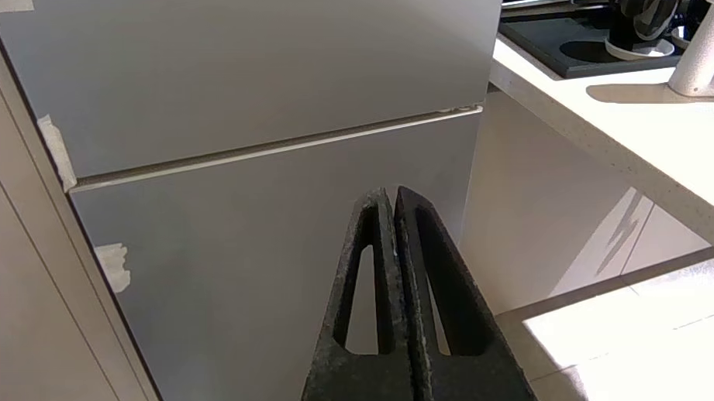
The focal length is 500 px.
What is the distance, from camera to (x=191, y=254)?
0.743m

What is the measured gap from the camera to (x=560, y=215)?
3.726ft

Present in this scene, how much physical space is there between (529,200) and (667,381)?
628 mm

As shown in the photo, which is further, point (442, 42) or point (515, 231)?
point (515, 231)

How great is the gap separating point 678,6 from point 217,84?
673 millimetres

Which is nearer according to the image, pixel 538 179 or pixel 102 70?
pixel 102 70

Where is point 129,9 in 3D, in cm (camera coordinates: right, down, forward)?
(-24.0, -20.1, 53.3)

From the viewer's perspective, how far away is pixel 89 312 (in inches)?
33.89

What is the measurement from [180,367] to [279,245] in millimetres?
307

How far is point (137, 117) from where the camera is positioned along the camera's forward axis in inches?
23.71

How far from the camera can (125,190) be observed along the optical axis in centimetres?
64.8

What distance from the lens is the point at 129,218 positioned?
674 mm

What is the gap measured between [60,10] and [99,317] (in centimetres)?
56.2

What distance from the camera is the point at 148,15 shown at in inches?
21.34

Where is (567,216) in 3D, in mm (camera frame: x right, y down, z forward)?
(479, 36, 1149)

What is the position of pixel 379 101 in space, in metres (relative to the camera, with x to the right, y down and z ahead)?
(0.032, -0.138, 0.708)

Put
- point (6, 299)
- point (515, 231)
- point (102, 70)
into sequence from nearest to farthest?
point (102, 70)
point (6, 299)
point (515, 231)

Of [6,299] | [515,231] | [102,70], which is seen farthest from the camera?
[515,231]

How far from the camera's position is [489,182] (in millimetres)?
994

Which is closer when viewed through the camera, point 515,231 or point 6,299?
point 6,299

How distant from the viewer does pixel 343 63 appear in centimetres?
65.6

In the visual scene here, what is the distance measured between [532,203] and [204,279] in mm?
694

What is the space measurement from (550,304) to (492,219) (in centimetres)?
49.9
